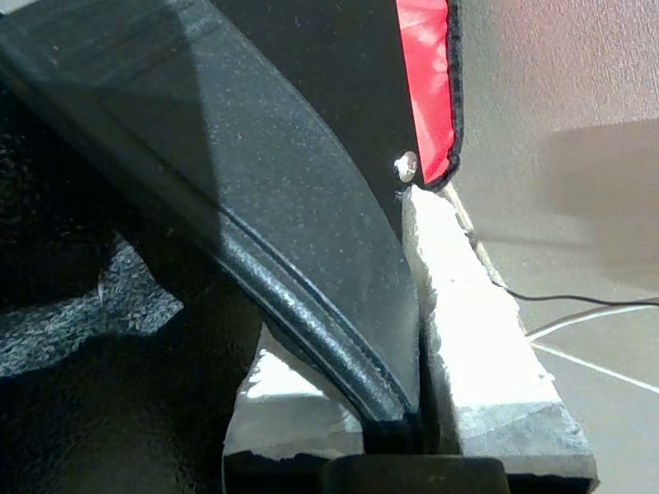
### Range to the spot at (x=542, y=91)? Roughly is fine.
The camera is 34cm from the spot at (x=542, y=91).

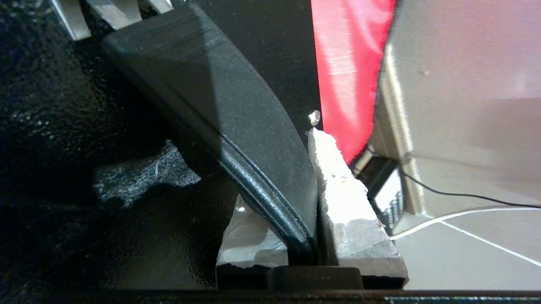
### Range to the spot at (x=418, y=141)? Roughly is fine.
The camera is 44cm from the spot at (x=418, y=141).

